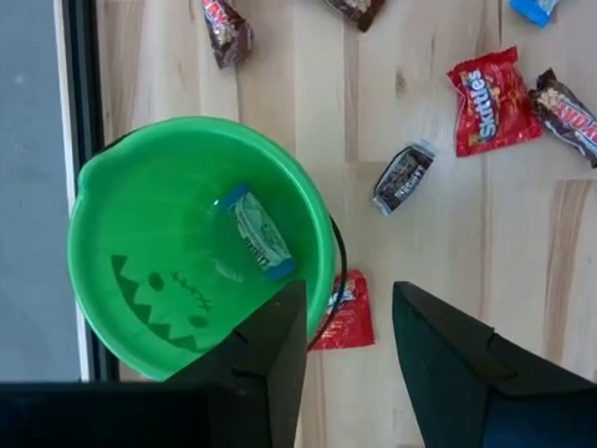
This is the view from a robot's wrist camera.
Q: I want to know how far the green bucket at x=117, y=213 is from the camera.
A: Close to 0.280 m.
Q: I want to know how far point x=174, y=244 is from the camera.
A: Close to 0.351 m.
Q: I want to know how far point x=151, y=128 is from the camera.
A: Close to 0.241 m.
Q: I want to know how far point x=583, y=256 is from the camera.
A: Close to 0.335 m.
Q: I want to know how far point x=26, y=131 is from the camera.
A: Close to 1.315 m.
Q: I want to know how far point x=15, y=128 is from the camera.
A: Close to 1.322 m.
